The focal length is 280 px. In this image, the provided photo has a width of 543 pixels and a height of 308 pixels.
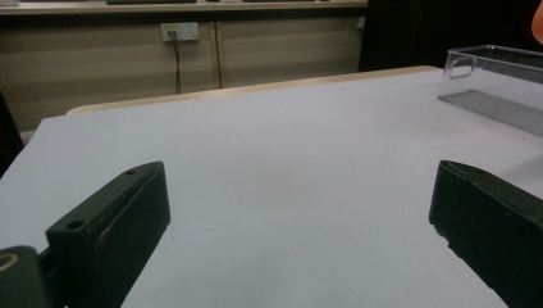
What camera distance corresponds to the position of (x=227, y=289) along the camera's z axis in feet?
0.548

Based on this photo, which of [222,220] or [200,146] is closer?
[222,220]

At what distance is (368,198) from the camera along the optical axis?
0.776ft

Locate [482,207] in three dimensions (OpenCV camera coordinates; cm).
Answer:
(5.5, 1.4, 7.2)

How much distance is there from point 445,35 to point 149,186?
4.857 ft

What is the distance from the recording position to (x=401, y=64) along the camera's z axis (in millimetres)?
1441

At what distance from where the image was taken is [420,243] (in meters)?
0.196

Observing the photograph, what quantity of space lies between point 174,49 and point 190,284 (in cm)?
139.8

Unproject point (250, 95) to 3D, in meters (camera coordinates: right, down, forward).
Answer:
(-0.035, -0.094, 0.448)

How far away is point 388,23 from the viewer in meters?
1.362

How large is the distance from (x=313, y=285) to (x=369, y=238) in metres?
0.058

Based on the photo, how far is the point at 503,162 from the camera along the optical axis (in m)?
0.284

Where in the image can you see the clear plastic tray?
(500, 82)

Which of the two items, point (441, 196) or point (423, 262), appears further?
point (423, 262)

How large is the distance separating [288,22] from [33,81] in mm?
1251

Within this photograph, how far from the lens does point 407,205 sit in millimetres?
228

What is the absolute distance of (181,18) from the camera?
1273 mm
